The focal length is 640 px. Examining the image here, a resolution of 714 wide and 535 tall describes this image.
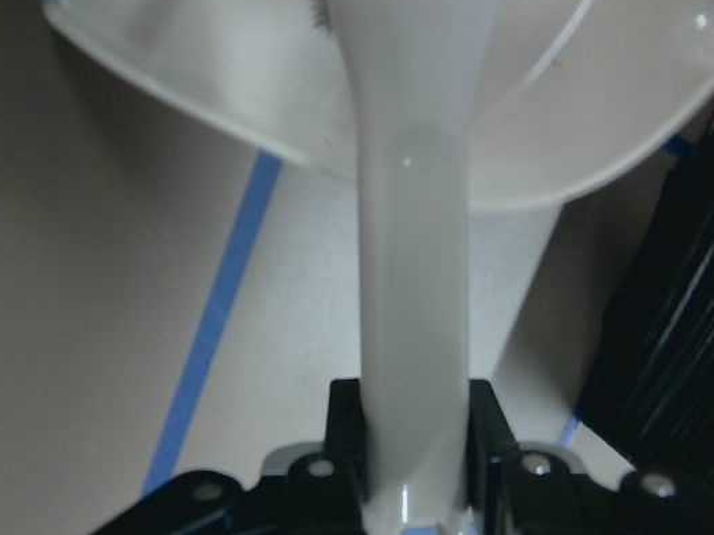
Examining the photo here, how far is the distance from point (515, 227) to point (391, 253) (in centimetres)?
17.5

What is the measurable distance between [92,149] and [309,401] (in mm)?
137

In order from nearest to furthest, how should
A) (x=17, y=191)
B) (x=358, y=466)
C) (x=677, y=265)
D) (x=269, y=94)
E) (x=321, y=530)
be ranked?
(x=321, y=530) < (x=358, y=466) < (x=17, y=191) < (x=269, y=94) < (x=677, y=265)

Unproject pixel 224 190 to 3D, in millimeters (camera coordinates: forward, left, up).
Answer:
(220, 46, 27)

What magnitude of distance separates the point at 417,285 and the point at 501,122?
0.479 ft

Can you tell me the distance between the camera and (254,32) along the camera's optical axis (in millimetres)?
204

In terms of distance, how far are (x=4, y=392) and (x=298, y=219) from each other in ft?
0.373

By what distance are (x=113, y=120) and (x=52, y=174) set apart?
0.024 meters

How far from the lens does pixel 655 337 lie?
12.60 inches

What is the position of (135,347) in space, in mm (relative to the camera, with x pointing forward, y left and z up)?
(225, 78, -28)

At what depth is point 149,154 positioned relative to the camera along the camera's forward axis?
8.01 inches

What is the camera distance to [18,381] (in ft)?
0.686

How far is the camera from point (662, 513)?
0.101m

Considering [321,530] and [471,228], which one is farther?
[471,228]

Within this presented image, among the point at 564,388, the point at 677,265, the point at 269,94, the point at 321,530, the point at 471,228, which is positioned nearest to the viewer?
the point at 321,530

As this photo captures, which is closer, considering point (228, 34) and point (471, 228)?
point (228, 34)

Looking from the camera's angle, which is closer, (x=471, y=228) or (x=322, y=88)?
(x=322, y=88)

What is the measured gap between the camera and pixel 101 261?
209 mm

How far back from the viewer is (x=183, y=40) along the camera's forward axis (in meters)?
0.196

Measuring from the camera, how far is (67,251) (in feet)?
0.663

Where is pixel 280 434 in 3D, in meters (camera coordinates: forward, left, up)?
(0.273, 0.033, -0.071)

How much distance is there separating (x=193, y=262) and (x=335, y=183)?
6.0cm

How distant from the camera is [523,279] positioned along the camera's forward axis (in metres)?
0.314
